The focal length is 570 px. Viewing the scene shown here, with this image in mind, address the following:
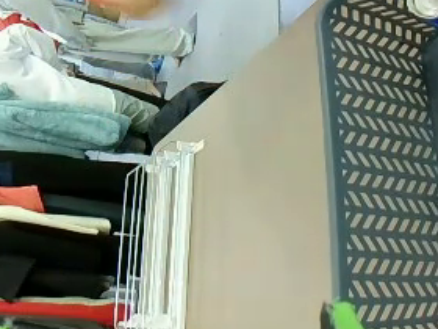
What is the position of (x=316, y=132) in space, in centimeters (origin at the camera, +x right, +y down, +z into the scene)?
(12.4, -4.0, 70.8)

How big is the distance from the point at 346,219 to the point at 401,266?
2.51 inches

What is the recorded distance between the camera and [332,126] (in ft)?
1.49

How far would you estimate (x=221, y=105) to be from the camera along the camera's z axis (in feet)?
3.38

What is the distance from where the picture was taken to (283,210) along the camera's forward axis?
2.463 ft

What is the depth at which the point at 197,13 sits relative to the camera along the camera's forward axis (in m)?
3.39

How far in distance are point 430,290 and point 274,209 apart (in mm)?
346

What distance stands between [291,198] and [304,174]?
38mm

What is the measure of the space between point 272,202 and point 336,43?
34.0 cm

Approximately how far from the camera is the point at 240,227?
0.87 metres

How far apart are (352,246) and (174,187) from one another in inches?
29.91

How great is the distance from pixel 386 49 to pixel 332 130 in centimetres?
12.1

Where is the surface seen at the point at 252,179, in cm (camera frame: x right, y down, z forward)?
(5.1, 2.3, 85.8)

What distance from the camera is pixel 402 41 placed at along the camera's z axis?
1.706 ft

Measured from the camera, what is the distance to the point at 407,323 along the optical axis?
1.400ft

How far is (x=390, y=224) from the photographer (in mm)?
451

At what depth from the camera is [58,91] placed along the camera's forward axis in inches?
76.52

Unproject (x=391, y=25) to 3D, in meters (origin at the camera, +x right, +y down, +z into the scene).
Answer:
(0.165, -0.129, 0.508)
